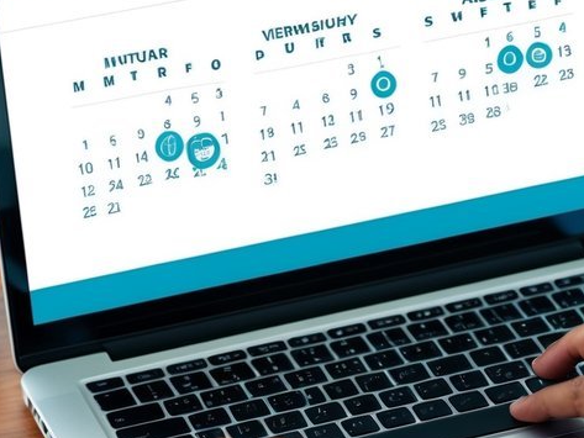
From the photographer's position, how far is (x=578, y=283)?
1.12m

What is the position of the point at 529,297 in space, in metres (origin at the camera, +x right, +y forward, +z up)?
(0.16, 1.11, -0.05)

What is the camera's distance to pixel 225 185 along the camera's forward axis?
106cm

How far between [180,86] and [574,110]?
275 mm

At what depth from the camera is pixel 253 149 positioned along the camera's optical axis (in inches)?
41.8

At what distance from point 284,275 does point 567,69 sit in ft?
0.79

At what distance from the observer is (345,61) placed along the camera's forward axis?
1069mm

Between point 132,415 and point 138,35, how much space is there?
0.24m

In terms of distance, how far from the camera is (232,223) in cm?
107

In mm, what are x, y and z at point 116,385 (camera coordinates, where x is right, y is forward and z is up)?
(-111, 1039, -106)

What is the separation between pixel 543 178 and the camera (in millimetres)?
1119

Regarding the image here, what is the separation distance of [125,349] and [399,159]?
0.72 ft

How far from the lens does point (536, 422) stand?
3.26 ft

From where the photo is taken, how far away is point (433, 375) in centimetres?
104

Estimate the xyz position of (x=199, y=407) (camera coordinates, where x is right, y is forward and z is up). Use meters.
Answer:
(-0.06, 1.02, -0.12)

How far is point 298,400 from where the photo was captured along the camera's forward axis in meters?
1.02

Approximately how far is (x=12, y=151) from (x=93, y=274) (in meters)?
0.09

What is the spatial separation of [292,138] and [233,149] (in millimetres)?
40
